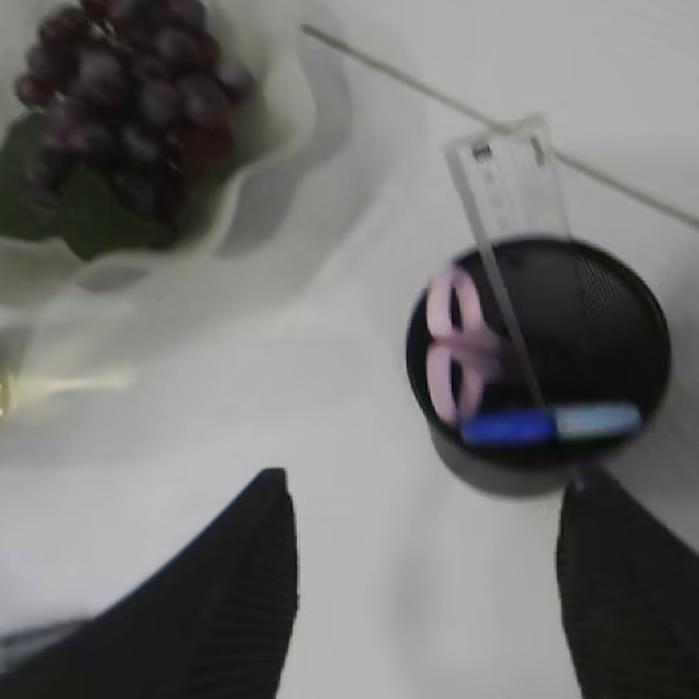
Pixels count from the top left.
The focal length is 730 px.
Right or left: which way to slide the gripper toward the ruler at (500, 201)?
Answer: Relative to my fingers, the ruler at (500, 201) is on my right.
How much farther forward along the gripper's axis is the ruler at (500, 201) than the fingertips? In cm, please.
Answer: To be level with the ruler at (500, 201), the gripper must still advance 11.8 centimetres.
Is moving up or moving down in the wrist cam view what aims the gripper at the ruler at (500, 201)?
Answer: Going by the hand-eye camera, the hand must shift toward the ruler at (500, 201) up.
